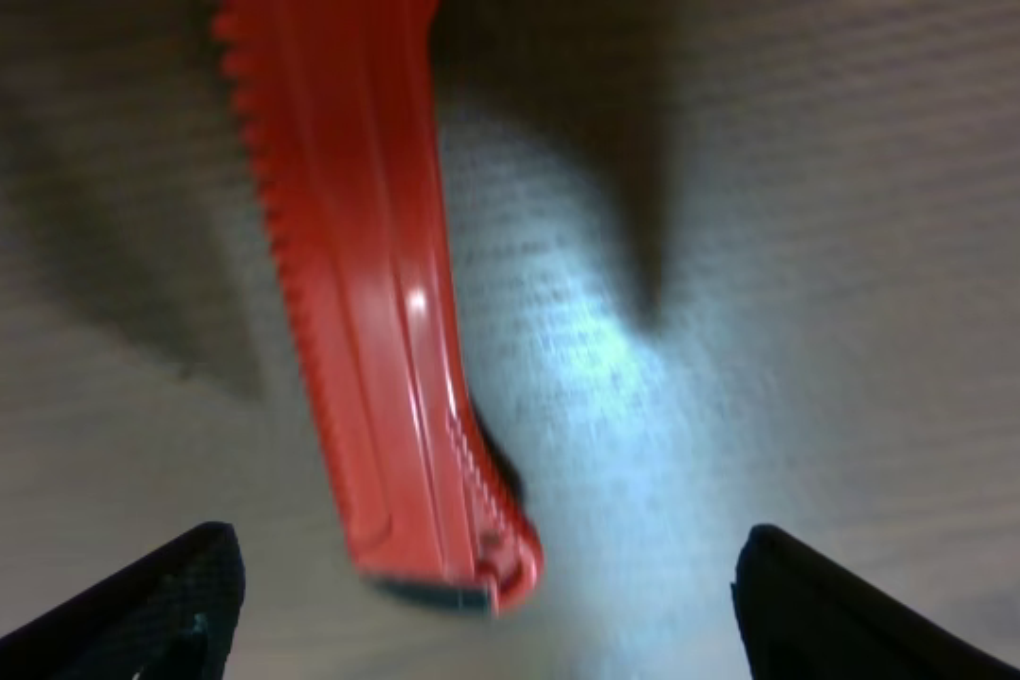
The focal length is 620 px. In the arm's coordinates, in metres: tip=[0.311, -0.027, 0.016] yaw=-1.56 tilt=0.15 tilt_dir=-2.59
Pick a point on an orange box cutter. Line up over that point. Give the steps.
Orange box cutter: pixel (325, 59)
Where the gripper would land: (472, 482)
Error right in the picture ≈ -0.017 m
Error up in the picture ≈ 0.068 m
Picture right, in the arm's axes = (cos(yaw), sin(yaw)) = (cos(-1.56), sin(-1.56)) = (0.011, -1.000)
Picture up, in the arm's axes = (-sin(yaw), cos(yaw)) = (1.000, 0.011)
Move = error right × picture right + error up × picture up = -0.017 × (0.011, -1.000) + 0.068 × (1.000, 0.011) = (0.068, 0.018) m
New position = tip + move = (0.311, -0.027) + (0.068, 0.018) = (0.379, -0.009) m
Length of the move = √(0.068² + 0.018²) = 0.070 m
Lined up before moving (within 0.02 m)? 0.070 ≥ 0.02, so no
